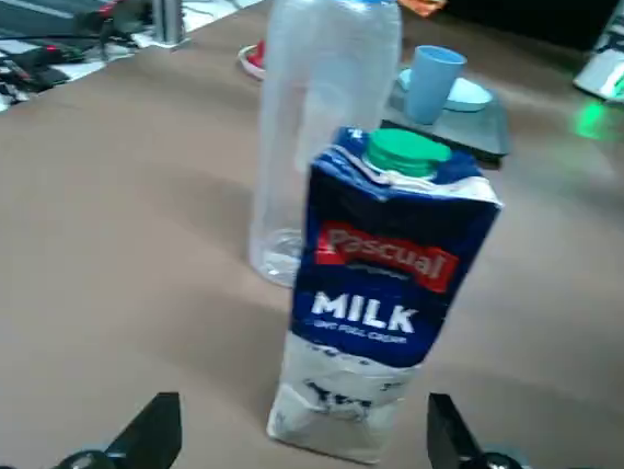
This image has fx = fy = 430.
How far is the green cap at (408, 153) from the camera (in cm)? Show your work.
Real span ≈ 3.3 cm
Opposite edges: (366, 143), (442, 162)
Apparent span = √((442 - 366)² + (162 - 143)²) = 78 px
Depth = focal length × real span / apparent span = 430 × 3.3 / 78 = 18.2 cm
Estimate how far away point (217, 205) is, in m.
0.454
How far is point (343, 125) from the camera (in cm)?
28.5
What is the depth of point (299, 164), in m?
0.308
